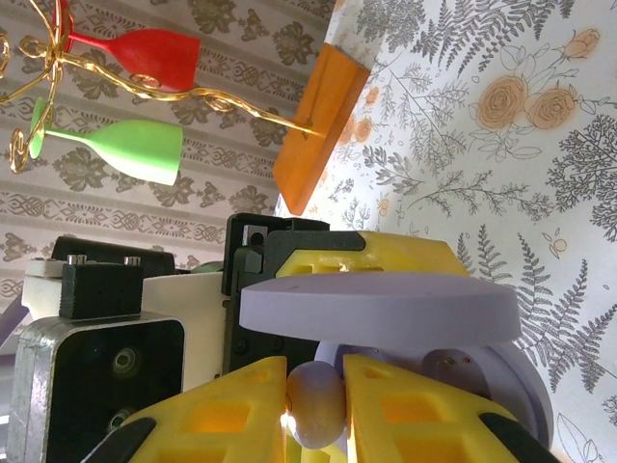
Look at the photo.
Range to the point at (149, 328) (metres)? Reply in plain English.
The point at (149, 328) appears at a camera distance of 0.114 m.
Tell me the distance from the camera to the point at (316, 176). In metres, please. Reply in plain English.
The depth of the point at (316, 176) is 0.510 m.
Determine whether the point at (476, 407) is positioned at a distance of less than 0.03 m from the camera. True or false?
false
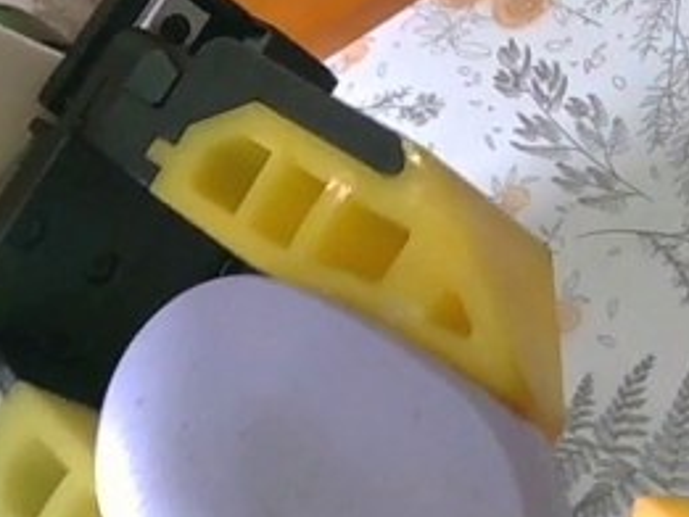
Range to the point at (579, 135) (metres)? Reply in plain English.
The point at (579, 135) appears at a camera distance of 0.407 m.
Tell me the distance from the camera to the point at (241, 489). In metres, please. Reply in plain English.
The depth of the point at (241, 489) is 0.117 m.
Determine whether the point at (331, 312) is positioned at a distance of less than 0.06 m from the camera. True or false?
false
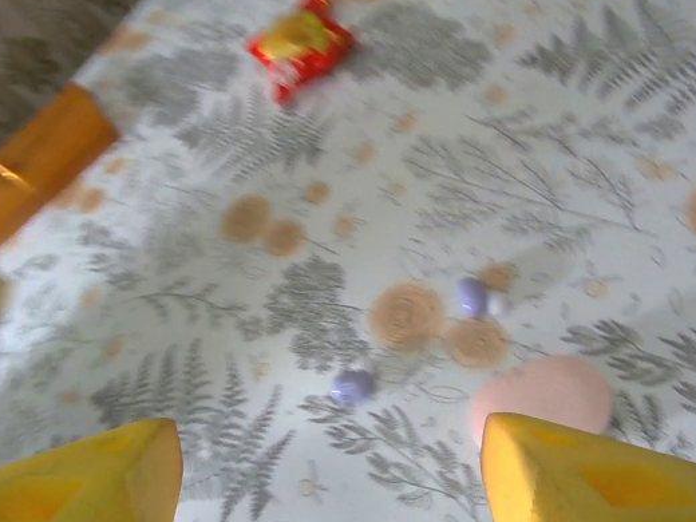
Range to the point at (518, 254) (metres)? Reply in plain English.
The point at (518, 254) appears at a camera distance of 0.291 m.
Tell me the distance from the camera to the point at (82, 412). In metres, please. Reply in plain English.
The depth of the point at (82, 412) is 0.349 m.
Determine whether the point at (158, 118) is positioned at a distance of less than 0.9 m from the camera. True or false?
true
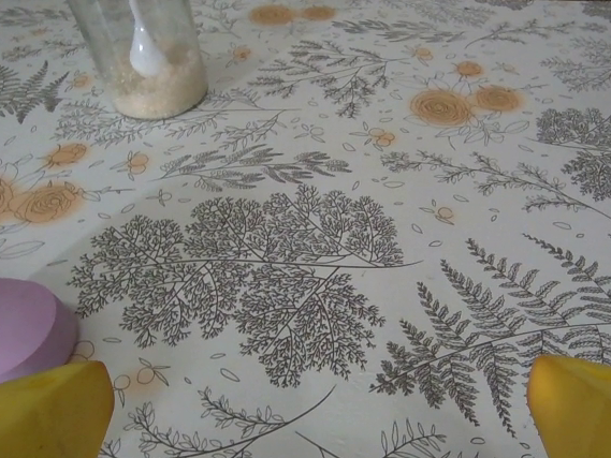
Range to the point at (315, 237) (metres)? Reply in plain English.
The point at (315, 237) appears at a camera distance of 0.209 m.
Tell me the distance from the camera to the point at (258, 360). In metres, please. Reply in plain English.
The depth of the point at (258, 360) is 0.170 m.
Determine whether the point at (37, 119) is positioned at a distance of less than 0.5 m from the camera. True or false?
true
